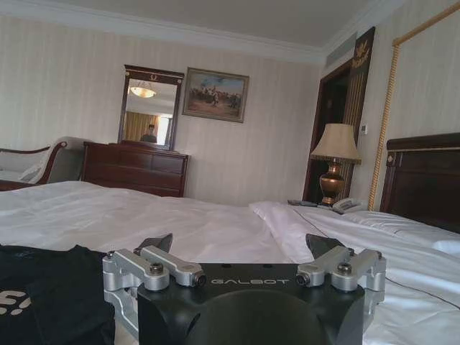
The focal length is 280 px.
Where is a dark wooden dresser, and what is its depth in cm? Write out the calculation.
Location: (118, 165)
Edges: (84, 160), (185, 177)
Size in pixels = sqrt((185 - 84)^2 + (177 - 160)^2) = 102 px
Actual size: about 114.9 cm
Depth = focal length * actual size / size in pixels = 280 * 114.9 / 102 = 315.4 cm
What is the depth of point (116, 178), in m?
3.171
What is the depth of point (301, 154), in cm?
380.1
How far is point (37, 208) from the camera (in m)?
1.005
